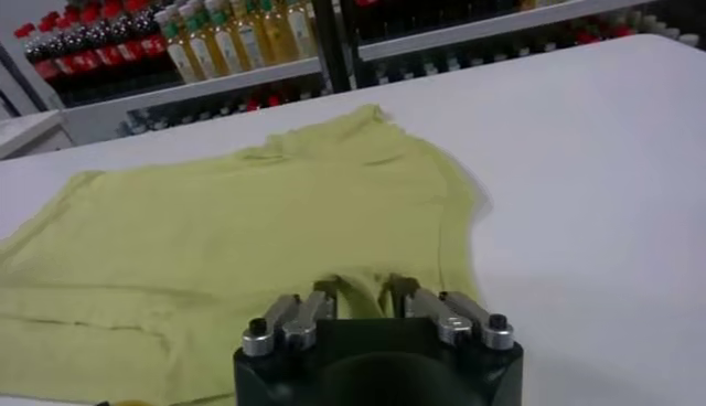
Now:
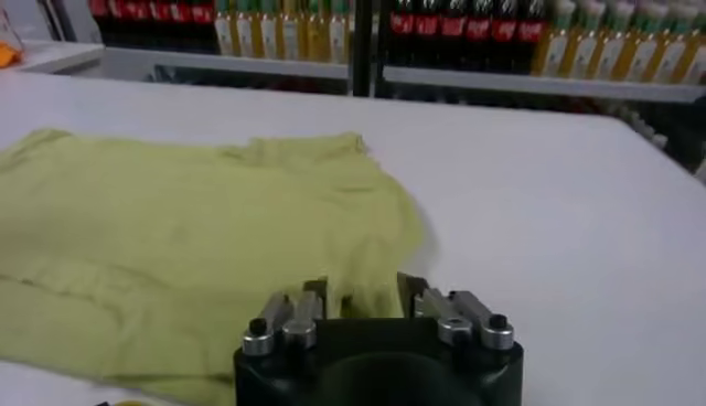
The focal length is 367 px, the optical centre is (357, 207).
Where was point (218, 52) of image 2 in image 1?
[182, 81]
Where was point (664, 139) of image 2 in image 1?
[694, 37]
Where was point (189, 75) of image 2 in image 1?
[163, 112]
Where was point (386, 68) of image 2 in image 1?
[361, 48]
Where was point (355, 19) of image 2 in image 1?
[313, 4]
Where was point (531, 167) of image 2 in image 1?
[565, 125]
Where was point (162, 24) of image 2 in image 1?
[116, 68]
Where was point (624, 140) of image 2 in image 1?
[671, 56]
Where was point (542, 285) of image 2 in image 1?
[643, 303]
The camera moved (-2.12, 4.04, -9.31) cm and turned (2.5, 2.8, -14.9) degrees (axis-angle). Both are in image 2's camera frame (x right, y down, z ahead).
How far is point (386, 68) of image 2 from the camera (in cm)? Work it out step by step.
Match in image 1: (361, 48)
Lens distortion: small
With the camera's turn undone = (361, 48) rotated by (-2.5, -2.8, 14.9) degrees = (381, 71)
Parallax in x = 381 − 386 = -5 px, too small to triangulate
Depth ≈ 108.1 cm
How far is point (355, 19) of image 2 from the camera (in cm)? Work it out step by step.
Match in image 1: (313, 4)
Lens distortion: small
With the camera's turn undone = (313, 4) rotated by (-2.5, -2.8, 14.9) degrees = (347, 17)
Parallax in x = 347 − 355 = -8 px, too small to triangulate
Depth ≈ 96.6 cm
